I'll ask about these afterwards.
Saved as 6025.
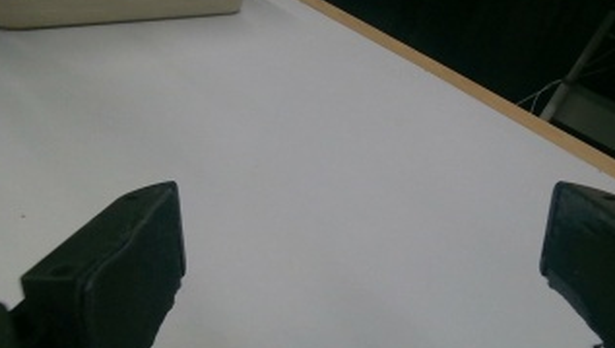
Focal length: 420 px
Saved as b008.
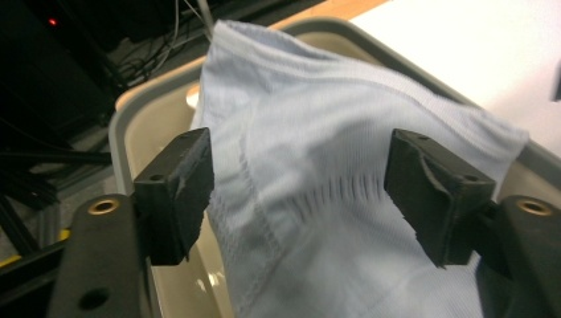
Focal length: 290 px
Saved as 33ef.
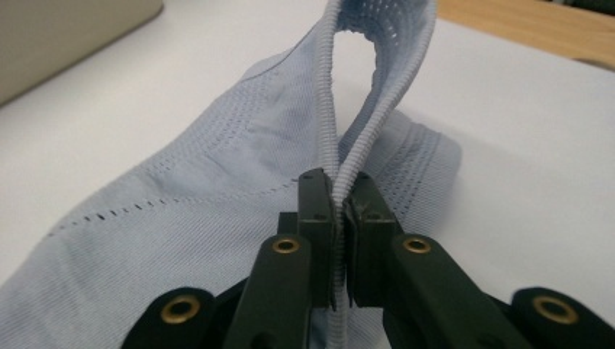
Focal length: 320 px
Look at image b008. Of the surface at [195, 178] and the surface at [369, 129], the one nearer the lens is the surface at [195, 178].
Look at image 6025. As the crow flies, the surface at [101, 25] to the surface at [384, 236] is 30.5cm.
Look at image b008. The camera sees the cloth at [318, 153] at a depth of 13.3cm.
